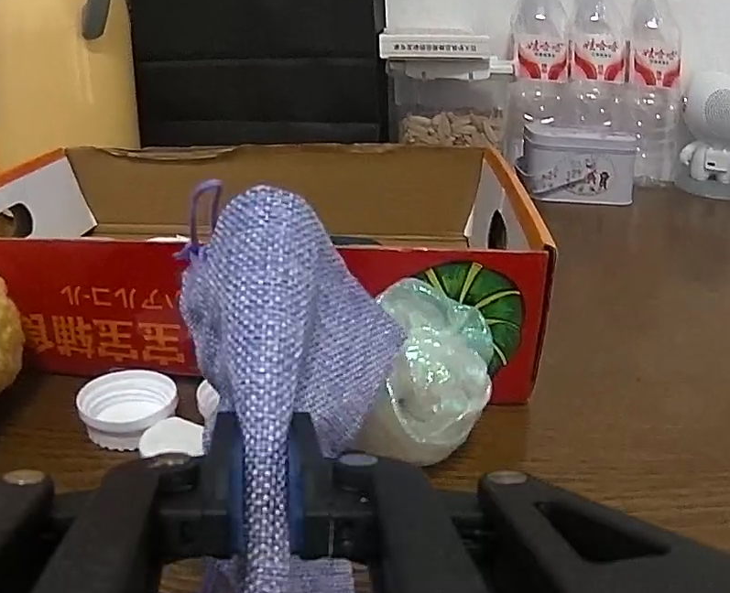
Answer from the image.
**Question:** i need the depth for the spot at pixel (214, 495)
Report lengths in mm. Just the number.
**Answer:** 92

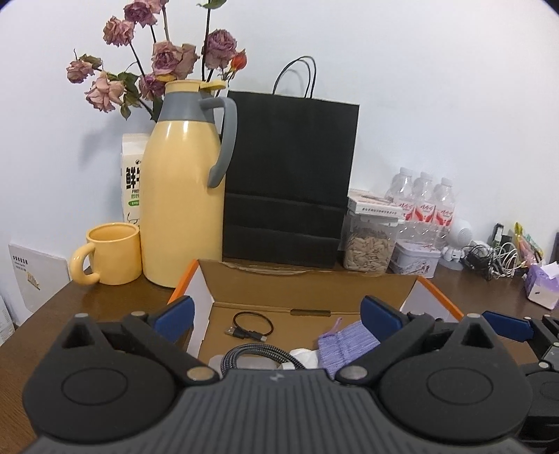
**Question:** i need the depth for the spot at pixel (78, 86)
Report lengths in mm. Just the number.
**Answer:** 498

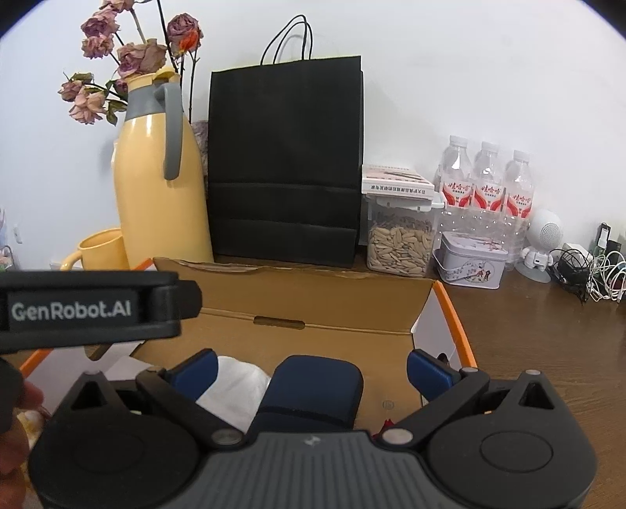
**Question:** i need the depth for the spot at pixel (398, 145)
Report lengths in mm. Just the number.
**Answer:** 461

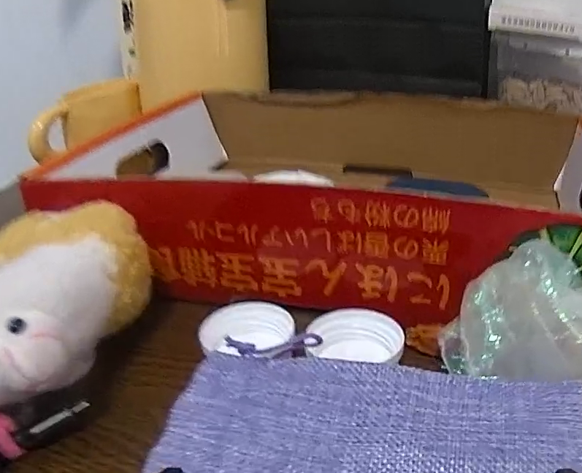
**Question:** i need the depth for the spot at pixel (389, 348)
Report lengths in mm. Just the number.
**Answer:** 213

